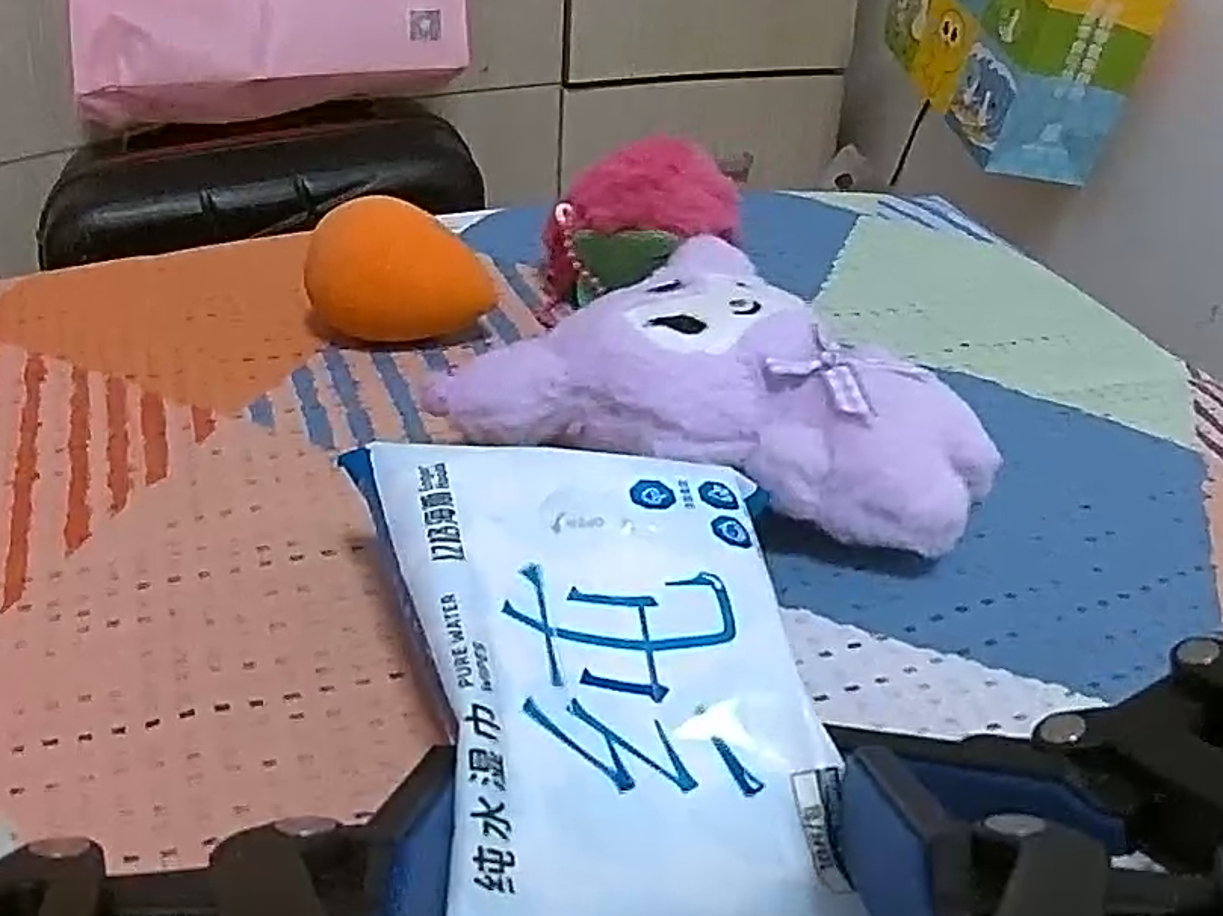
8 cm wide hole, the orange soft ball pass or not
Reply YES or NO. -> YES
What's the z-distance of the purple plush near (705, 363) from the camera? In centimeters, please. Tell me briefly. -> I'd estimate 24.2 cm.
